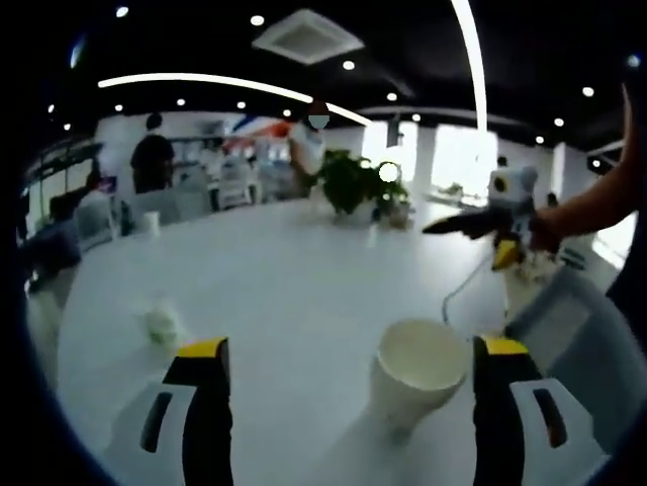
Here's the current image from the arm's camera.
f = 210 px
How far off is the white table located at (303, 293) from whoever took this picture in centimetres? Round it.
38 cm
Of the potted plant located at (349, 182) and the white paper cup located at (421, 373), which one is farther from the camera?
the potted plant
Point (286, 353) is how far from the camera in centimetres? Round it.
25 cm
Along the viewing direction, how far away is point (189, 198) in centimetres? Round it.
82 cm
